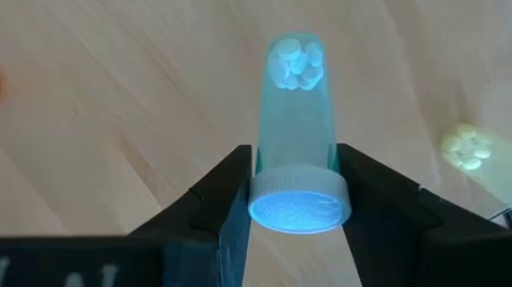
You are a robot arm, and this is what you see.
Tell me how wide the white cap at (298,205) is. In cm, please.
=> 2.4 cm.
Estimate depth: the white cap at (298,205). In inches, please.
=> 3.3 in.
